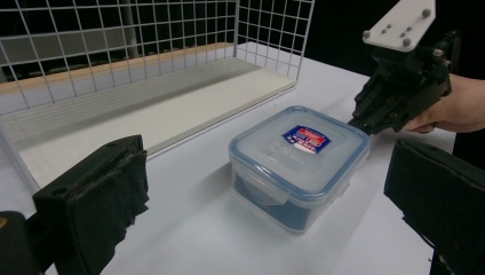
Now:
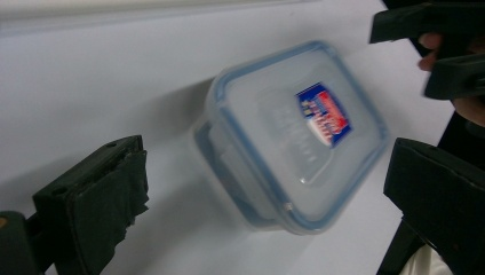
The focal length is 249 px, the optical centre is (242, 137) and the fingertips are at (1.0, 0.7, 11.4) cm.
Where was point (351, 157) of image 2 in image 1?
[336, 155]
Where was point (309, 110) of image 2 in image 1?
[293, 140]
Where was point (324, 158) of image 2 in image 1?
[312, 160]
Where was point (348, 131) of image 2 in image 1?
[328, 142]
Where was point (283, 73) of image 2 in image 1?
[269, 128]
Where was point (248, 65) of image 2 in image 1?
[246, 131]
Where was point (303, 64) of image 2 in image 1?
[284, 120]
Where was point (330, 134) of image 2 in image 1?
[312, 147]
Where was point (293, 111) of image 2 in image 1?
[282, 143]
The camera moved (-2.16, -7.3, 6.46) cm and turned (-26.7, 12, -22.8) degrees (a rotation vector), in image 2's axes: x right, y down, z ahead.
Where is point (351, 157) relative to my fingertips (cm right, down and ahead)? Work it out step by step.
Match in image 1: (336, 155)
Lens distortion: small
Corrected for the turn = (336, 155) rotated by (26.7, -12, 22.8) degrees = (293, 65)
Parallax in y = 65 - 157 = -92 px
Pixels from centre = 65 - 137 = -72 px
Depth = (focal length * move down - pixels from centre * move ahead) / parallax = (249 * (-7.3) - (-72) * 6.46) / (-92) = (-1817.7 - (-465.12)) / (-92) = -1352.58 / (-92) = 14.7 cm
Right of the camera = (x - centre x) * depth / focal length = (351 - 242) * 14.7 / 249 = 6.4 cm
Down from the camera = (y - centre y) * depth / focal length = (157 - 137) * 14.7 / 249 = 1.2 cm
Offset = (right, down, depth) - fingertips = (6.4, 1.2, 14.7) - (1.0, 0.7, 11.4) = (5.4, 0.5, 3.3) cm
Between the fingers? no
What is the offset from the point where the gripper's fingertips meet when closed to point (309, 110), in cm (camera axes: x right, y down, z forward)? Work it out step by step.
Match in image 1: (293, 140)
Lens distortion: small
Corrected for the turn = (293, 140) rotated by (26.7, -12, 22.8) degrees = (262, 31)
Parallax in y = 31 - 110 = -79 px
Pixels from centre = 31 - 137 = -106 px
Depth = (focal length * move down - pixels from centre * move ahead) / parallax = (249 * (-7.3) - (-106) * 6.46) / (-79) = (-1817.7 - (-684.76)) / (-79) = -1132.94 / (-79) = 14.3 cm
Right of the camera = (x - centre x) * depth / focal length = (309 - 242) * 14.3 / 249 = 3.8 cm
Down from the camera = (y - centre y) * depth / focal length = (110 - 137) * 14.3 / 249 = -1.6 cm
Offset = (right, down, depth) - fingertips = (3.8, -1.6, 14.3) - (1.0, 0.7, 11.4) = (2.8, -2.3, 2.9) cm
Between the fingers? no
